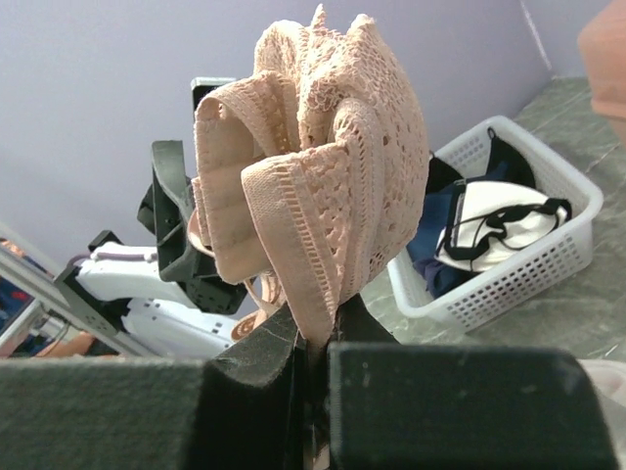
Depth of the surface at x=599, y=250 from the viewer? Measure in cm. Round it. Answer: around 50 centimeters
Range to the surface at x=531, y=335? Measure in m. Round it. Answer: around 0.49 meters
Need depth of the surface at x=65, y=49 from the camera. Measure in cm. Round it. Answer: around 69 centimeters
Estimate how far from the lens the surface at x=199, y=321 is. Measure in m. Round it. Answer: around 0.58 meters
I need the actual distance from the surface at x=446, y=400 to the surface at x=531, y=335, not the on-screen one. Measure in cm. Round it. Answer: around 53 centimeters
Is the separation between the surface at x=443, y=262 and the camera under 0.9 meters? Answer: yes
